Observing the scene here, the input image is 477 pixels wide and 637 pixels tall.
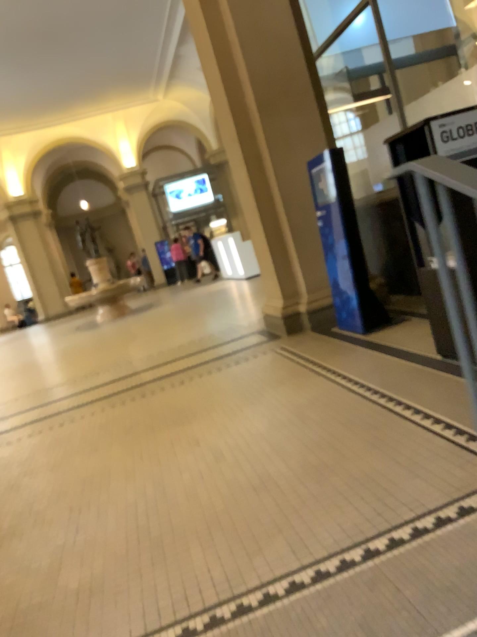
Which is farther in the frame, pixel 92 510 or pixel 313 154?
pixel 313 154

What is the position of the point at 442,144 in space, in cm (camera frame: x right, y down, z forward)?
(98, -83, 259)

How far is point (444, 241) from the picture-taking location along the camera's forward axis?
76cm

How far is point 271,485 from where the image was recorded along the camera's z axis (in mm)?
2141

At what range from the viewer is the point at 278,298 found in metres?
4.98

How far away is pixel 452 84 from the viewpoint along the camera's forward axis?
150 inches

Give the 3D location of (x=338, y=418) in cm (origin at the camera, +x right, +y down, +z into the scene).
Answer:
(48, 50, 263)

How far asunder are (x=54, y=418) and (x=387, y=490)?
3.24 meters

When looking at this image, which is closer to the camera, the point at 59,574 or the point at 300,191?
the point at 59,574

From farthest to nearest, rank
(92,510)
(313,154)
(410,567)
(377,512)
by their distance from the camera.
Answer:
(313,154), (92,510), (377,512), (410,567)

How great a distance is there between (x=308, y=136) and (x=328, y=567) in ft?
12.1

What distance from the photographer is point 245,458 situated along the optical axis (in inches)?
97.5

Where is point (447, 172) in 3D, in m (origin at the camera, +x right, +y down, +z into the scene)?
(0.26, -0.18, 0.66)

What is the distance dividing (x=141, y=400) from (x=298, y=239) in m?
1.92

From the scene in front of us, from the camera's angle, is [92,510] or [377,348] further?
[377,348]

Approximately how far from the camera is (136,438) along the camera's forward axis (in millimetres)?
3248

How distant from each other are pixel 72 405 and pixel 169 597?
329 cm

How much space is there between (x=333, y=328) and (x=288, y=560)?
304 centimetres

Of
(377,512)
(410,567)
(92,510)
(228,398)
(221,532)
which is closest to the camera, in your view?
(410,567)

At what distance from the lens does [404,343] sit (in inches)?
141

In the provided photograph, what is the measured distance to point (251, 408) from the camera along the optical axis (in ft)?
10.4

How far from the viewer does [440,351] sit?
3111 mm

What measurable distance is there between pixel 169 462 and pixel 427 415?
127cm
